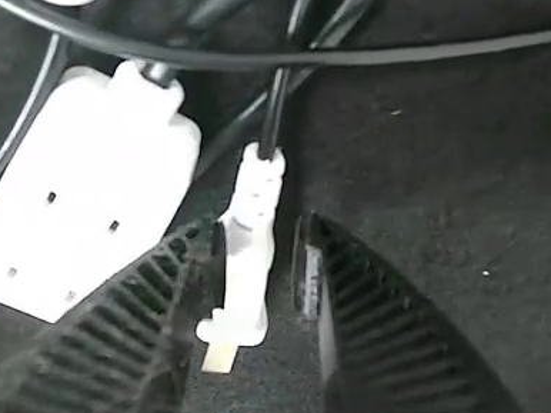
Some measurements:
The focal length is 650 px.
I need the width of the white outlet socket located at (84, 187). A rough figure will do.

0.03 metres.

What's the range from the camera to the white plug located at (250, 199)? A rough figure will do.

0.12 metres.

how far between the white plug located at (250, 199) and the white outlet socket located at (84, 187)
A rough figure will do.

0.03 metres.

